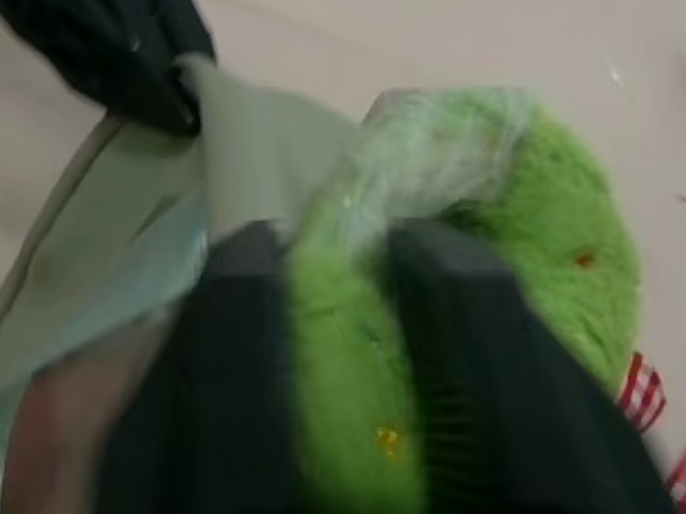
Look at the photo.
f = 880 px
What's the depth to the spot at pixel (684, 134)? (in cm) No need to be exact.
Around 55 centimeters.
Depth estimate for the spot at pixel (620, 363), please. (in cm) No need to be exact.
11 centimeters, roughly.
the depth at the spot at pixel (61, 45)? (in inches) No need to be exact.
Roughly 6 inches from the viewpoint.
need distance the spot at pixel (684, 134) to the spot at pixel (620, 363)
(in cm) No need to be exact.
That's roughly 49 centimeters.
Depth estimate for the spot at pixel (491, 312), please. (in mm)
The depth is 79 millimeters.
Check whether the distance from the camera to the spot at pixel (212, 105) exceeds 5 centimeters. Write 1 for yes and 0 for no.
1
